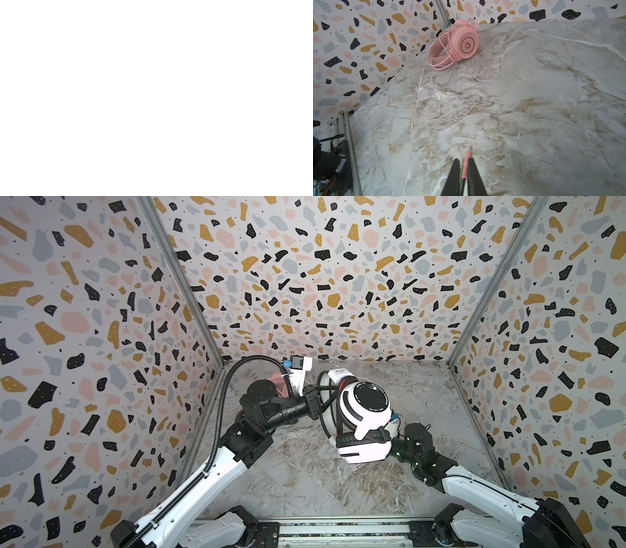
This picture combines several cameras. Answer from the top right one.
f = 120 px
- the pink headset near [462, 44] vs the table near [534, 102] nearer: The table.
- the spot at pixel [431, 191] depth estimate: 22.4 centimeters.
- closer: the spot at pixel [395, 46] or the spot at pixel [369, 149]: The spot at pixel [369, 149].
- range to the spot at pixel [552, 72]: 29.3 centimeters.
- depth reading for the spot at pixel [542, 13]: 44.5 centimeters.
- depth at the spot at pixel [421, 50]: 70.9 centimeters.
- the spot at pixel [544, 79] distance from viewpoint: 28.9 centimeters.
